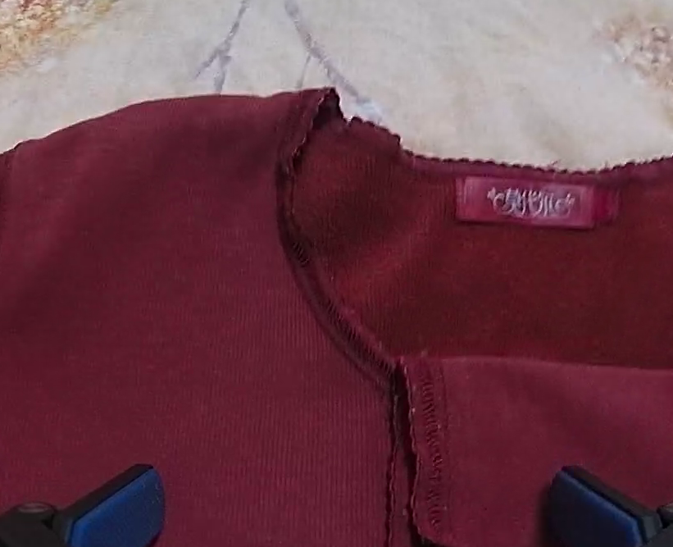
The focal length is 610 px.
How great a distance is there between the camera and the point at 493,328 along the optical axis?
0.597ft

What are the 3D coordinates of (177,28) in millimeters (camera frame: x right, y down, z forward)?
(-72, -112, 254)

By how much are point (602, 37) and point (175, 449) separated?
26.6 centimetres

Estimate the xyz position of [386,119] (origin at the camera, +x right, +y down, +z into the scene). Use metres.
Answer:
(0.018, -0.056, 0.216)

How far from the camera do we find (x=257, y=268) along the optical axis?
183 mm

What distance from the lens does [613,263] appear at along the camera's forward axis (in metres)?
0.190

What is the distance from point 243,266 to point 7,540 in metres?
0.114

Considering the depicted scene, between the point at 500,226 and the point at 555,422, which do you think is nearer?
the point at 555,422

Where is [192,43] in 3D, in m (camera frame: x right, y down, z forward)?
(-0.063, -0.101, 0.248)

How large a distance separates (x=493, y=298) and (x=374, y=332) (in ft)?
0.130

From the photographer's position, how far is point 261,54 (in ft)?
0.792

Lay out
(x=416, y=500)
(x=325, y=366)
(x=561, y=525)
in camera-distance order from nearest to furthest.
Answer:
(x=561, y=525) → (x=416, y=500) → (x=325, y=366)

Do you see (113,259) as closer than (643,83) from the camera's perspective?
Yes

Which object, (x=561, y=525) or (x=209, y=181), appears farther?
(x=209, y=181)

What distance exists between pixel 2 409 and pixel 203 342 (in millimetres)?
61

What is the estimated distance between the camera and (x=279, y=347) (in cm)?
17.0

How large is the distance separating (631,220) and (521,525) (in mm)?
116

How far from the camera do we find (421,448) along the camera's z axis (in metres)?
0.153

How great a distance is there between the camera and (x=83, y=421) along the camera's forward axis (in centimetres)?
14.7

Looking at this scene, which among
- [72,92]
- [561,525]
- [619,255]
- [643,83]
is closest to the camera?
[561,525]

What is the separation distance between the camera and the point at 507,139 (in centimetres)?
21.4

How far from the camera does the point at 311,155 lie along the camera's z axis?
197mm

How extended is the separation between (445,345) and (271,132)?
0.287 ft
